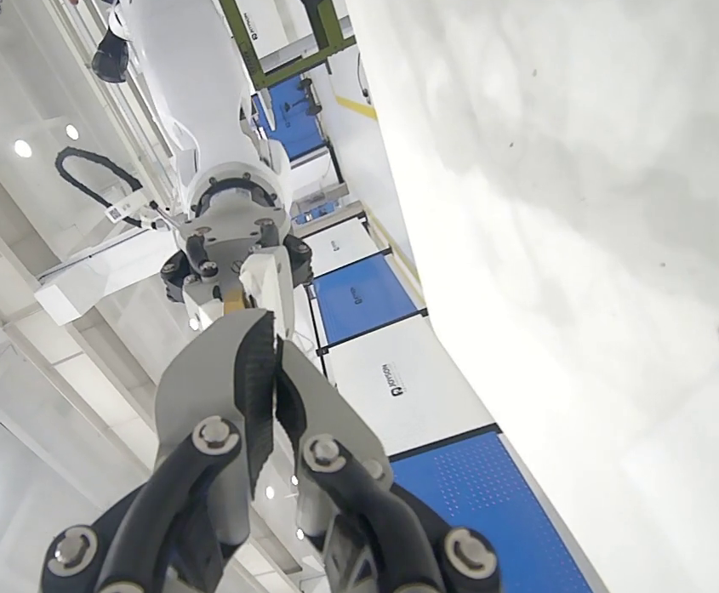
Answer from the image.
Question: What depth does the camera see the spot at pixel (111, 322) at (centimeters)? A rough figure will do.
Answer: The depth is 411 centimeters.

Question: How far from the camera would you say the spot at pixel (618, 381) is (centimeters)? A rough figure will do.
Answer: The spot at pixel (618, 381) sits about 28 centimeters away.

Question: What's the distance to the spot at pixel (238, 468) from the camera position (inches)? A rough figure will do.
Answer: The depth is 3 inches.

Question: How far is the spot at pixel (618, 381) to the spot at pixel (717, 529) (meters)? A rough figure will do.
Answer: They're about 0.09 meters apart.

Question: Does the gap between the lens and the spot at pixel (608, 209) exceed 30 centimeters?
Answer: nope

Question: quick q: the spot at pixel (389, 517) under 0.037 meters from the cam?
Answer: nope

